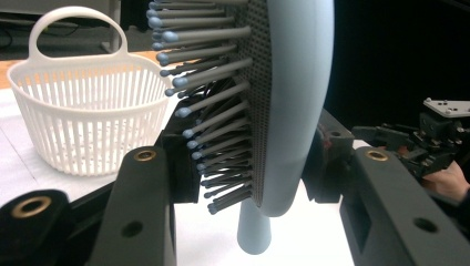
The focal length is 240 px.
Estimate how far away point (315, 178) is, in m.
0.091
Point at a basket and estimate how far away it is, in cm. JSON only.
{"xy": [83, 111], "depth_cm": 19.2}
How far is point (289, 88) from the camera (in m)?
0.066
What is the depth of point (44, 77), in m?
0.231
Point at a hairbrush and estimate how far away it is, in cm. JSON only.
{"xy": [288, 111], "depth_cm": 7.0}
